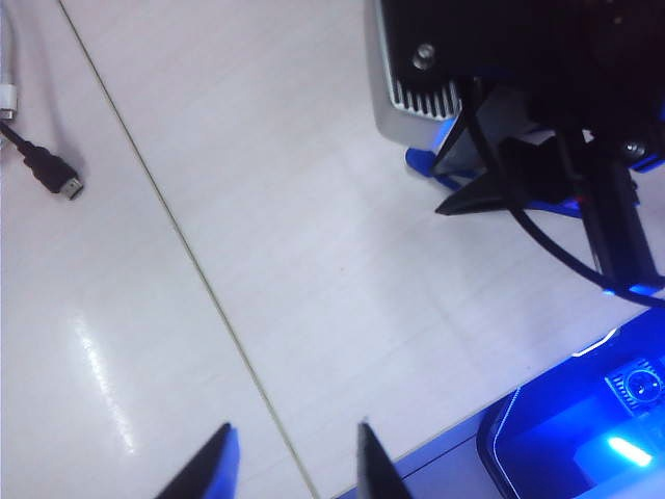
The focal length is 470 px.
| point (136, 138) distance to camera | 32 cm |
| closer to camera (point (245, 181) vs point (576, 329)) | point (576, 329) |
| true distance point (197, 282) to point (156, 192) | 7 cm |
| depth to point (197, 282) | 29 cm |
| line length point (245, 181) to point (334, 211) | 6 cm |
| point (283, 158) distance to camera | 30 cm |
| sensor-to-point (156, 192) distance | 31 cm |
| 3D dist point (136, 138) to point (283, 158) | 10 cm |
